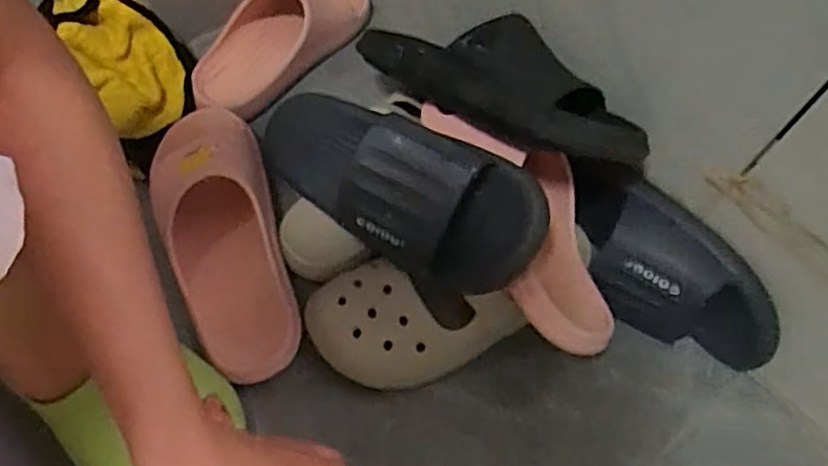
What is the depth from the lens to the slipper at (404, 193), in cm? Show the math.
Edge pixels: (261, 136), (537, 251)
True size across the view ~ 23.6 cm
Size in the image = sqrt((537 - 261)**2 + (251 - 136)**2) = 299 px
Focal length ~ 690 px
Depth = focal length * true size / size in the image = 690 * 23.6 / 299 = 54.5 cm
